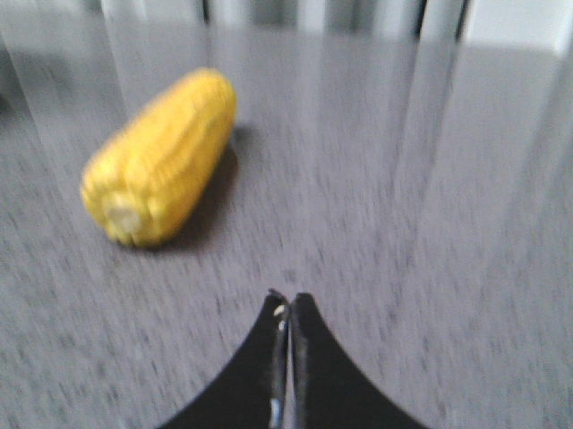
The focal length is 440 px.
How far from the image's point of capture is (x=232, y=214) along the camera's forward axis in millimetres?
249

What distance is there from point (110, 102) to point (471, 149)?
0.299m

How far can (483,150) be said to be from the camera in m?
0.333

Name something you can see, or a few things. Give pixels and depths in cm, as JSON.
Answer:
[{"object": "corn", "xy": [160, 156], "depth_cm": 21.0}]

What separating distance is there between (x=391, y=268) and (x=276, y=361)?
0.475 ft

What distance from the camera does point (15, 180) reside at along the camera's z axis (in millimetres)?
270

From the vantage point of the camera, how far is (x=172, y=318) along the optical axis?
0.607ft

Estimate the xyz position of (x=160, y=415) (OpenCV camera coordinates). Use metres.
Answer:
(-0.044, 0.071, 0.150)

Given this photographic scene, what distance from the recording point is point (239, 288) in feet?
0.660

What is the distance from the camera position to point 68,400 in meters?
0.153

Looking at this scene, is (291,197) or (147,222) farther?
(291,197)

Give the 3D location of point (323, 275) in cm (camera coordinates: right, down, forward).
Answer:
(1.6, 3.4, 21.1)

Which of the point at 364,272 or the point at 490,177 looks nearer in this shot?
the point at 364,272

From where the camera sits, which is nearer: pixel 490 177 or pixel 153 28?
pixel 490 177

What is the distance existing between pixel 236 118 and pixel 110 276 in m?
0.195

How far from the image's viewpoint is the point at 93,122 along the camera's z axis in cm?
34.5

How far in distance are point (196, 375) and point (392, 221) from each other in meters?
0.139

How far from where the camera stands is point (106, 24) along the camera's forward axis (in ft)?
1.997
